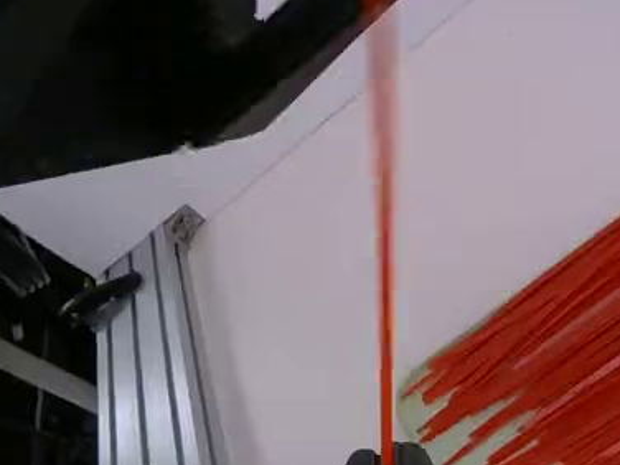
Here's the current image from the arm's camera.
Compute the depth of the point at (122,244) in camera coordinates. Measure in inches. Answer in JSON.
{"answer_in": 34}

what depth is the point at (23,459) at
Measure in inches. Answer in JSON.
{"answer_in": 78}

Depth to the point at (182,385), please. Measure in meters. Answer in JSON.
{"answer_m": 0.64}

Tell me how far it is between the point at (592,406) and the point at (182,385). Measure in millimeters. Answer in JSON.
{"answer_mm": 389}

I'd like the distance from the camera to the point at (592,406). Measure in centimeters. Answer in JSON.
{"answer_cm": 41}

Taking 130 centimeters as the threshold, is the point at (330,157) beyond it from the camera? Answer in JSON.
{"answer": false}

